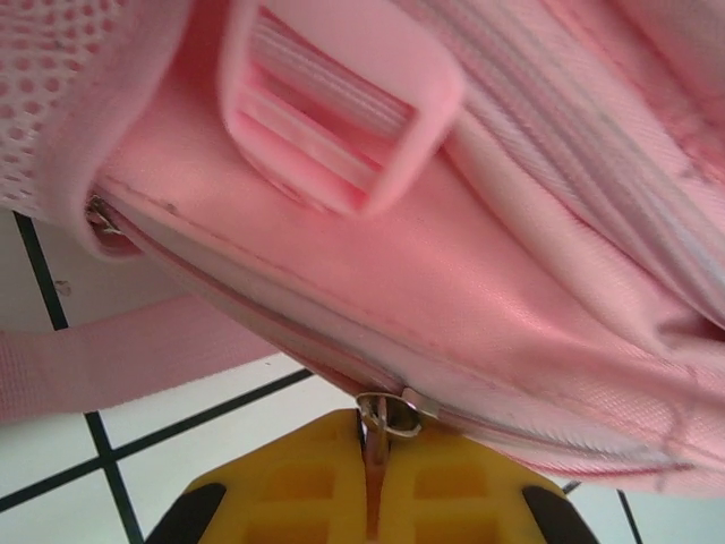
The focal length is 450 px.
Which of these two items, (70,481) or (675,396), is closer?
(675,396)

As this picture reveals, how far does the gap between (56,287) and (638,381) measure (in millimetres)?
158

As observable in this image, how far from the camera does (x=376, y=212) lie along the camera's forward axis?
0.062 m

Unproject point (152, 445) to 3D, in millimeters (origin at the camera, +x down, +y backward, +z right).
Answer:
(56, -146, -68)

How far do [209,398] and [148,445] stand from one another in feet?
0.076

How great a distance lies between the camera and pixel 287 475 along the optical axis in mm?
69

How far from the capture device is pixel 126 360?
14.6cm

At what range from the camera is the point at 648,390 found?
2.54 inches

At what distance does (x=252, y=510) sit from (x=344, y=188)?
1.75 inches

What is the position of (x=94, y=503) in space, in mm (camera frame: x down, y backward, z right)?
(71, -137, -82)

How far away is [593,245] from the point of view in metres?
0.061

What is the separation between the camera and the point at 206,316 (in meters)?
0.157

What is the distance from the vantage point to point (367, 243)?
63mm

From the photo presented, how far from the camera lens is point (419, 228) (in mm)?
64

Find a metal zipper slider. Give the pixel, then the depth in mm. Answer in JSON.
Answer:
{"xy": [391, 413], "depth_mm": 69}

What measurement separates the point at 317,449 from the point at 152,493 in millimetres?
102

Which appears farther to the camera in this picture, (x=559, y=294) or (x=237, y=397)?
(x=237, y=397)

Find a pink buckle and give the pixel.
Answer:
[340,108]
